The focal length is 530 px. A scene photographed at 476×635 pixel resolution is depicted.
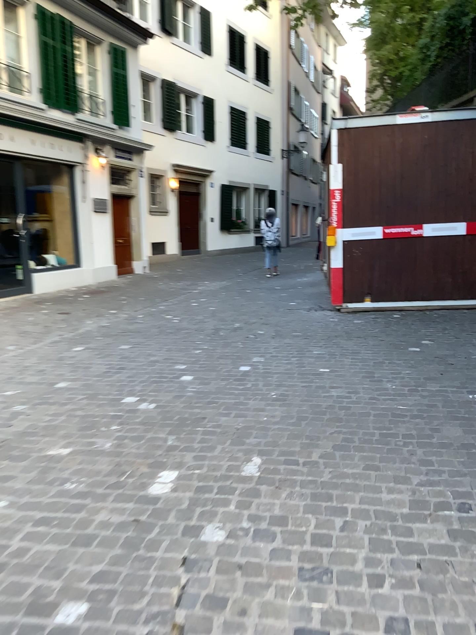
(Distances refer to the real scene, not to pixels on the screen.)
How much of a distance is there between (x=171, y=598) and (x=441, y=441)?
5.65ft

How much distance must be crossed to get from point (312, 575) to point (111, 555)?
2.36ft

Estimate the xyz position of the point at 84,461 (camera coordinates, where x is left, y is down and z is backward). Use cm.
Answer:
(79, 78, -274)

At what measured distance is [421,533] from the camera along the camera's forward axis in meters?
1.98

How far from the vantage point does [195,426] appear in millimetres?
3186

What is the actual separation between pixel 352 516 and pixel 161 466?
3.24 ft

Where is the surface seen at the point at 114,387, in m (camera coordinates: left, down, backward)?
(0.95, 0.59, -4.09)

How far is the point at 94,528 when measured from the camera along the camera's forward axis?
2092 millimetres

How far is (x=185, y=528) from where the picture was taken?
6.80ft

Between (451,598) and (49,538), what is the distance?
1.44 meters

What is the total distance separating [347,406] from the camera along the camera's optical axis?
3408mm

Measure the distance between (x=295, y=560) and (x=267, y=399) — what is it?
182 centimetres

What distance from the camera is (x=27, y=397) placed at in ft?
12.8

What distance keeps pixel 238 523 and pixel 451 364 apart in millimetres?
2771

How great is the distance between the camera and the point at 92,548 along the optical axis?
1.96 meters

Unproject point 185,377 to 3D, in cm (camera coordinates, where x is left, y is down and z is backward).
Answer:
(41, 54, -430)

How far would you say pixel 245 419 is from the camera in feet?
10.8

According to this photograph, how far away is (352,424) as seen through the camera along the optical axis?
122 inches
